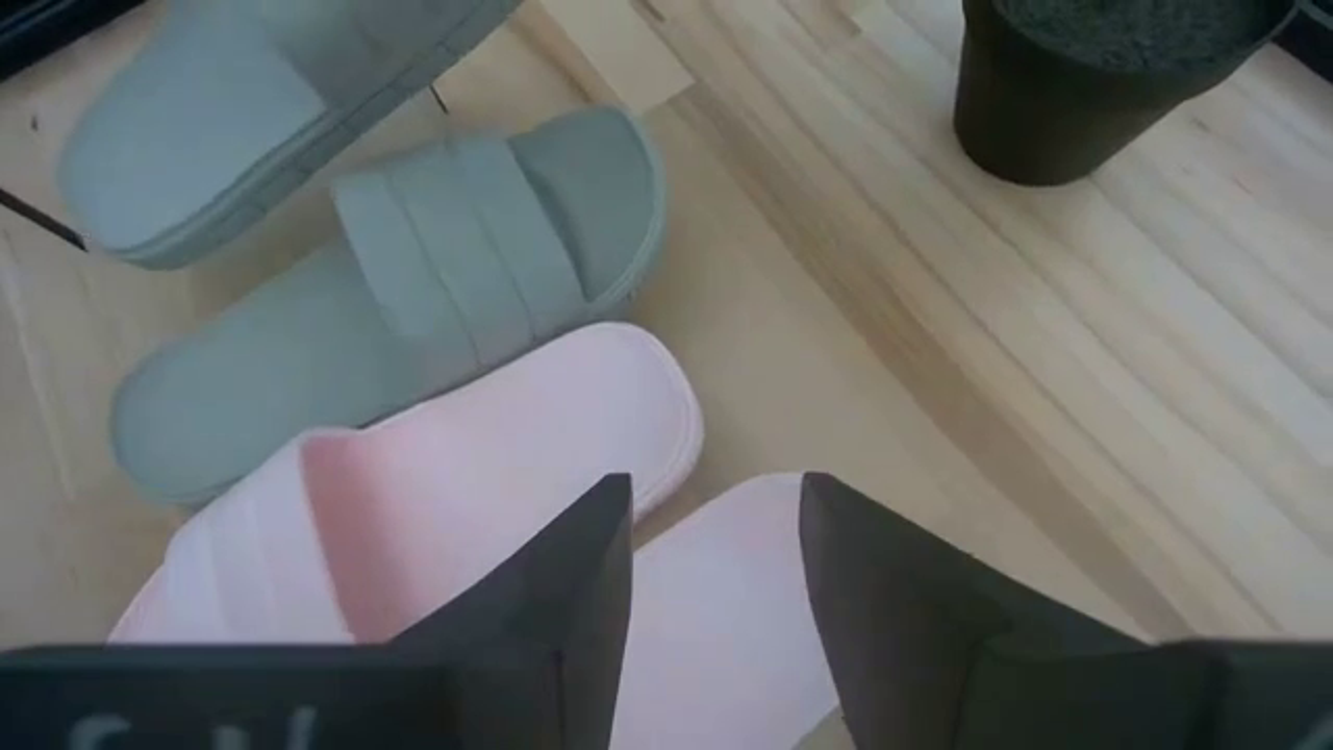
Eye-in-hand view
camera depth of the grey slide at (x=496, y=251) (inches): 10.4
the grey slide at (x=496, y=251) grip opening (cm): 9.1
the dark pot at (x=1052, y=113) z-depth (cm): 28.5
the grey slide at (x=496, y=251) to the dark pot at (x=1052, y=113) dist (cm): 24.1
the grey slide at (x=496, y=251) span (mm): 255
